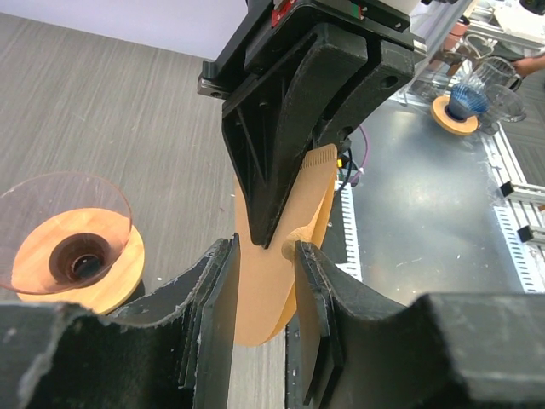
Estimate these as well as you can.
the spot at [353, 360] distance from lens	2.2in
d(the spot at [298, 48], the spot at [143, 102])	23.3in
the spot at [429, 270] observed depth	23.6in
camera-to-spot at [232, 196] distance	22.9in
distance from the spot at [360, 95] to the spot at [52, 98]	25.5in
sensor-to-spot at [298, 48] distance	5.2in
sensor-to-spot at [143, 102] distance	25.3in
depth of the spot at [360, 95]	5.8in
